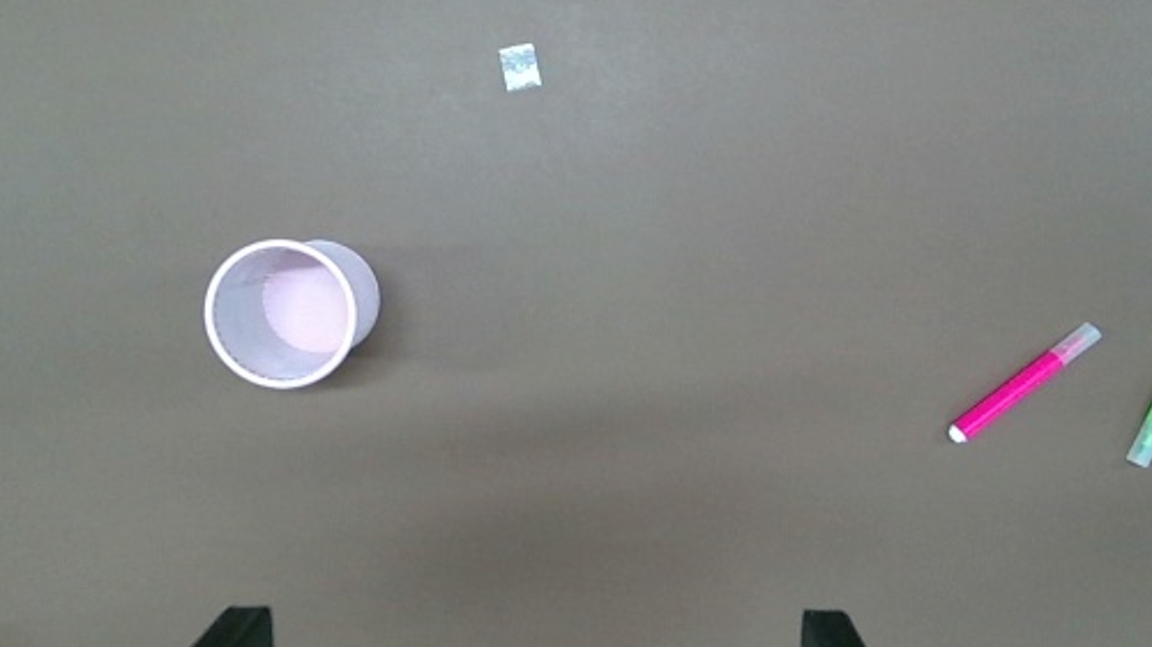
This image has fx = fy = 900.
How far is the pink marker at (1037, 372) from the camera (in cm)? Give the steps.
Physical size ≈ 13.4 cm
Edge pixels: (951, 438), (1095, 329)
Size in the image = sqrt((1095 - 951)^2 + (438 - 329)^2) = 181 px
Depth = focal length * physical size / size in the image = 900 * 13.4 / 181 = 66.6 cm
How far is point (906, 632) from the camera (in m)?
0.679
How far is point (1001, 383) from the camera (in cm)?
66.2
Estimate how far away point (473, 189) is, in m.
0.627
